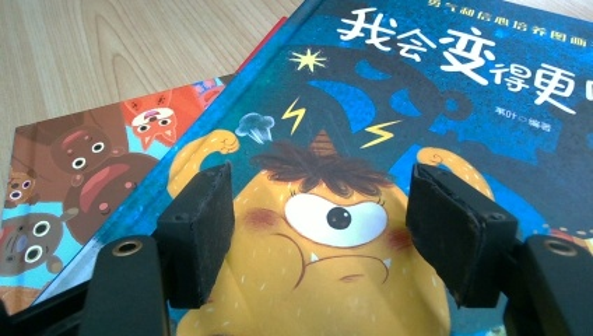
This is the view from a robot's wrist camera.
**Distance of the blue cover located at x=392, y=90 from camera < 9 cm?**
No.

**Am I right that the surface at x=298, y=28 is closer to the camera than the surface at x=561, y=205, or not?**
No.

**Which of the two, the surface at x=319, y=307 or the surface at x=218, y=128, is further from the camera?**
The surface at x=218, y=128.

